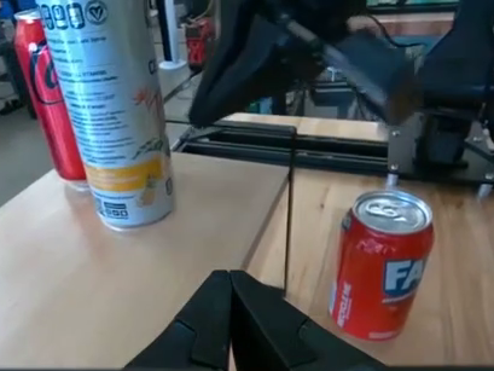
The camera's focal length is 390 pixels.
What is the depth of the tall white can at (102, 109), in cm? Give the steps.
True span ~ 5.4 cm
Opposite edges: (70, 116), (162, 99)
Span in pixels = sqrt((162 - 70)**2 + (116 - 99)**2) = 94 px
Depth = focal length * true span / span in pixels = 390 * 5.4 / 94 = 22.4 cm
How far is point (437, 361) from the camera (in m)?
0.320
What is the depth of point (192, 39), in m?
3.747
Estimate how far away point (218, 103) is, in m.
0.252
